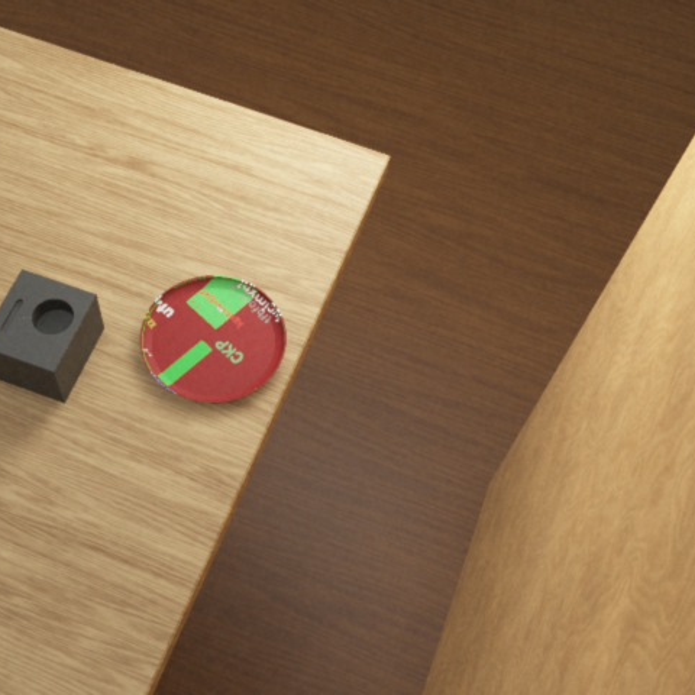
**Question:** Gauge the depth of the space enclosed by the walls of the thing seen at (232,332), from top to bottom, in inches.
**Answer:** 0.3

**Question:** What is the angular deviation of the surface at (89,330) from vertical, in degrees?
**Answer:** 0

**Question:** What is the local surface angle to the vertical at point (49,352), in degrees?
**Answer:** 90

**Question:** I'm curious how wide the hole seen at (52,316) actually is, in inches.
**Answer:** 1.5

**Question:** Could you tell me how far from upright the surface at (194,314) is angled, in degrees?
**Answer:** 90

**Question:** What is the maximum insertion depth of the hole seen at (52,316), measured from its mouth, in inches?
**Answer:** 0.8

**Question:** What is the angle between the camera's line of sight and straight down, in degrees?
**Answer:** 30

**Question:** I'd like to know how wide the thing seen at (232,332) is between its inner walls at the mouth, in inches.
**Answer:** 5.6

